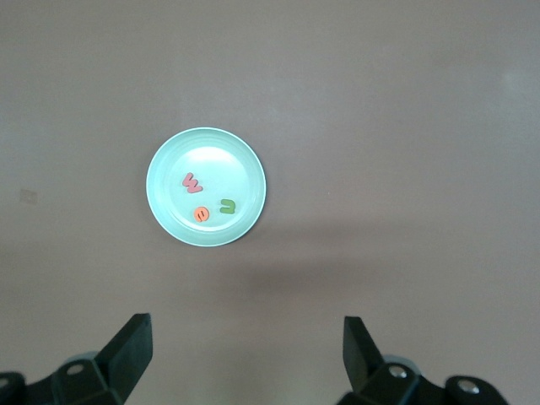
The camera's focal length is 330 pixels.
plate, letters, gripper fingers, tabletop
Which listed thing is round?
Plate
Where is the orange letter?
On the turquoise plate
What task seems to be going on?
A robot seems to be handling small colorful letters and a dish.
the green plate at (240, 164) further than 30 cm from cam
Yes
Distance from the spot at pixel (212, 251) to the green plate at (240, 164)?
~16.0 cm
